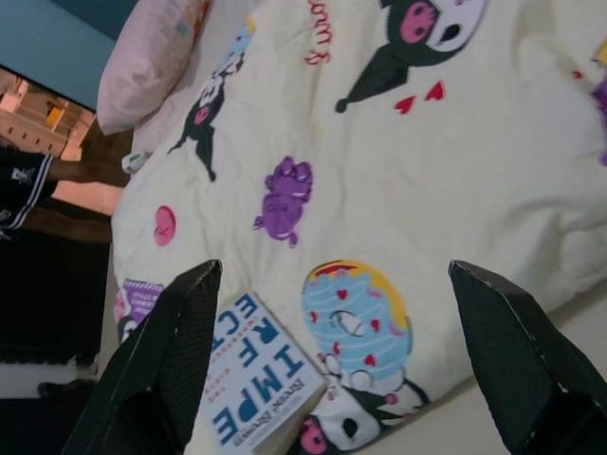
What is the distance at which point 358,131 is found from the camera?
1.521 feet

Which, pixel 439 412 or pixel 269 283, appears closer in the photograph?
pixel 439 412

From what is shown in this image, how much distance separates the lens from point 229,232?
1.958ft

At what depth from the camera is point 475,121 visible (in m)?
0.359

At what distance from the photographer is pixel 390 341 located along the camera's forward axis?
36.8cm

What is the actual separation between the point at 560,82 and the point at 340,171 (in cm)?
23.6

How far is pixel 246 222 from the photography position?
575 millimetres

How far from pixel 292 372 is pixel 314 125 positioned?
317 mm

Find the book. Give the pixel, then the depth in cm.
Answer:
[255, 384], 47.8 cm

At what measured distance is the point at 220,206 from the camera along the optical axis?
2.030 ft

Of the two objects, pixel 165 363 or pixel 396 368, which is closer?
pixel 165 363

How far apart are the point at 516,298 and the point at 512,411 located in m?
0.024

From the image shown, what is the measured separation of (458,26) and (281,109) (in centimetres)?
25.6

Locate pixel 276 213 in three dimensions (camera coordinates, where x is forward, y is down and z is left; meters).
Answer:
(0.536, -0.014, 0.038)

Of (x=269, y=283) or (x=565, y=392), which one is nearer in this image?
(x=565, y=392)

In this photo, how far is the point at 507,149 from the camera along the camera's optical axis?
32.6 cm

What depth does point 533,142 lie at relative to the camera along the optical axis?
31.1 cm

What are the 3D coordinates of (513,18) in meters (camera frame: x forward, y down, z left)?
(0.354, -0.191, -0.195)
